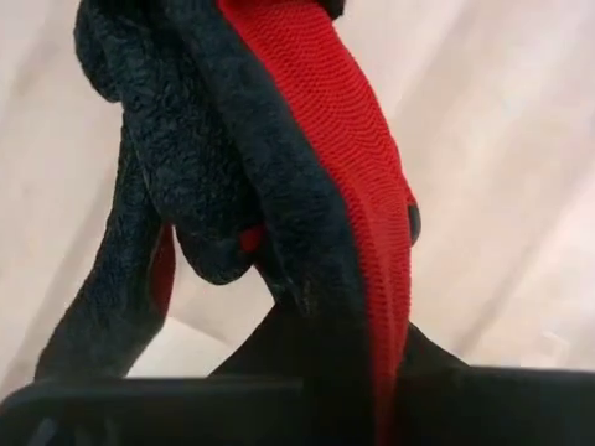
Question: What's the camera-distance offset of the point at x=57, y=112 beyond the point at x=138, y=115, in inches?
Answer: 3.3 inches.

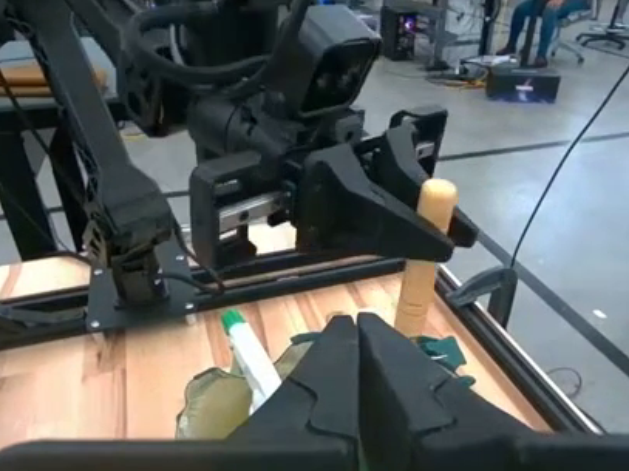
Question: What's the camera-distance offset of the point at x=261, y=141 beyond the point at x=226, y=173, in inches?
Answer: 1.9 inches.

